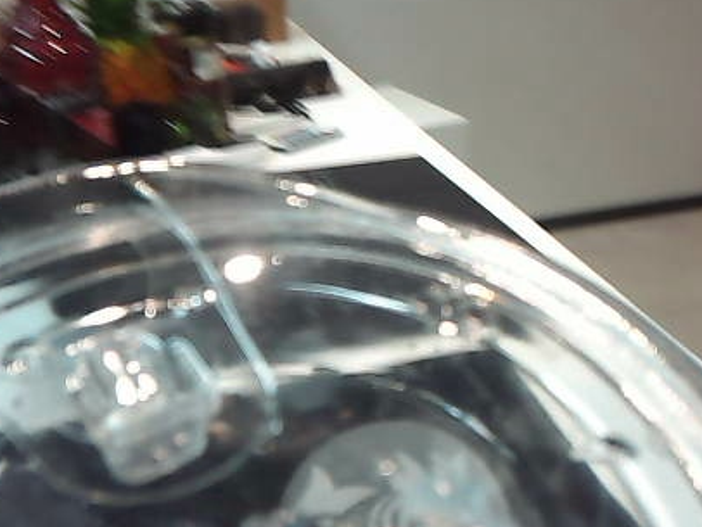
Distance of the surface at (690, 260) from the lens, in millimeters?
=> about 2116 mm
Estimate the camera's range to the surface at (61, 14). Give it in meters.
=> about 0.650 m
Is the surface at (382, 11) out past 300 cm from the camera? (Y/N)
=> N
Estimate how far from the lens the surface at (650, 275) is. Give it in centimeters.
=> about 205.1 cm
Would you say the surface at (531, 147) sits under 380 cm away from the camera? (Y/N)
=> Y
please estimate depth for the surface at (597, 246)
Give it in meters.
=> about 2.239 m
